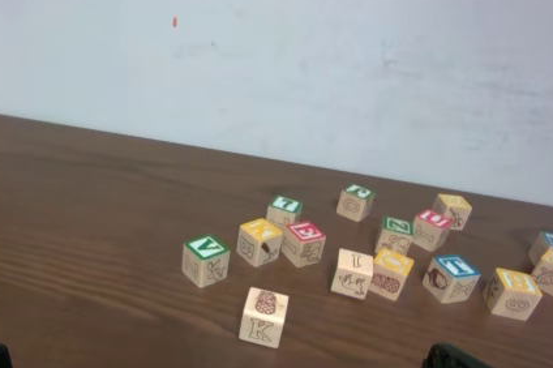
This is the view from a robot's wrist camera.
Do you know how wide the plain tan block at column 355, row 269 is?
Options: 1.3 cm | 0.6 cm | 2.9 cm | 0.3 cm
2.9 cm
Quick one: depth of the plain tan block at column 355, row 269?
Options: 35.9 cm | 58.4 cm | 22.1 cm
35.9 cm
